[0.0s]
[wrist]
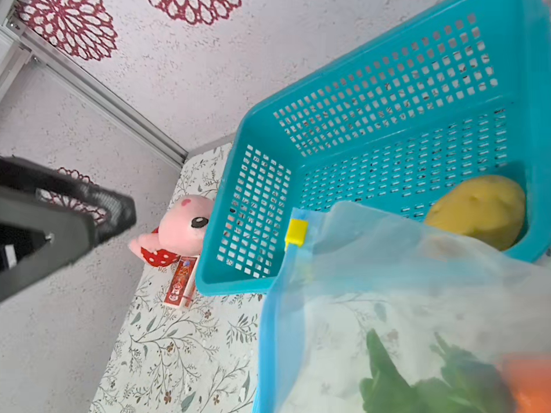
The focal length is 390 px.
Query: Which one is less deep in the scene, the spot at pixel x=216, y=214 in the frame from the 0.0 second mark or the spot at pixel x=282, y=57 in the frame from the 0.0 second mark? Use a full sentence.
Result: Checking the spot at pixel x=216, y=214 in the frame from the 0.0 second mark against the spot at pixel x=282, y=57 in the frame from the 0.0 second mark, the one with less depth is the spot at pixel x=216, y=214 in the frame from the 0.0 second mark.
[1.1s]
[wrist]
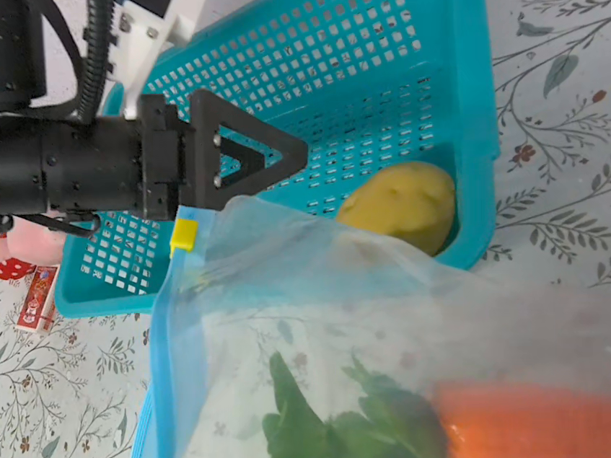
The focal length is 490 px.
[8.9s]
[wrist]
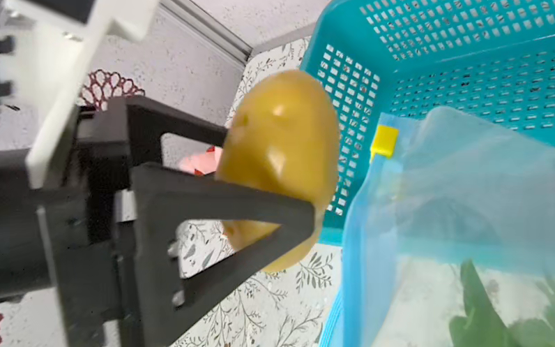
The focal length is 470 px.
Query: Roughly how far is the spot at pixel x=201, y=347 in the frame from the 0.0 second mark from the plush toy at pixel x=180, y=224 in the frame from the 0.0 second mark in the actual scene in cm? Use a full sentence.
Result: The Euclidean distance from the spot at pixel x=201, y=347 in the frame from the 0.0 second mark to the plush toy at pixel x=180, y=224 in the frame from the 0.0 second mark measures 17.5 cm.
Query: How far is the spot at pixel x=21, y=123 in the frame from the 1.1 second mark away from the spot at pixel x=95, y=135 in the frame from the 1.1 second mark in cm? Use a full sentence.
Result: distance from the spot at pixel x=21, y=123 in the frame from the 1.1 second mark to the spot at pixel x=95, y=135 in the frame from the 1.1 second mark is roughly 4.2 cm
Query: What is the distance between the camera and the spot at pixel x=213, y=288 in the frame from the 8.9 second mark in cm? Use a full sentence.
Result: By my estimate, the spot at pixel x=213, y=288 in the frame from the 8.9 second mark is 19.3 cm from the camera.
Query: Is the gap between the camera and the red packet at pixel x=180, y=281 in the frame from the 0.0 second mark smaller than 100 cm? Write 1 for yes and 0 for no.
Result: 1
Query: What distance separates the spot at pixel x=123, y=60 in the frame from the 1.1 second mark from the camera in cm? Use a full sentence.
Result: The estimated depth of the spot at pixel x=123, y=60 in the frame from the 1.1 second mark from the camera is 28.1 cm.
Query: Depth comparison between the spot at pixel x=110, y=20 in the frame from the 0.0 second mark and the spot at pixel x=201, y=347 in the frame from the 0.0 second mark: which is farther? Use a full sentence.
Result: Of the spot at pixel x=110, y=20 in the frame from the 0.0 second mark and the spot at pixel x=201, y=347 in the frame from the 0.0 second mark, the one with the larger depth is the spot at pixel x=110, y=20 in the frame from the 0.0 second mark.
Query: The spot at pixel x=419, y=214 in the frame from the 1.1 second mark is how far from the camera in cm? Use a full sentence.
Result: The spot at pixel x=419, y=214 in the frame from the 1.1 second mark lies at roughly 34.8 cm from the camera.
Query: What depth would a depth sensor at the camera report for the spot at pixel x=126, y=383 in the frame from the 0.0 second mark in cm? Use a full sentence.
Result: The estimated depth of the spot at pixel x=126, y=383 in the frame from the 0.0 second mark from the camera is 63.7 cm.
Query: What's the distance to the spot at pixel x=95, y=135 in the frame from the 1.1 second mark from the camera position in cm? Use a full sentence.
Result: By my estimate, the spot at pixel x=95, y=135 in the frame from the 1.1 second mark is 25.2 cm from the camera.
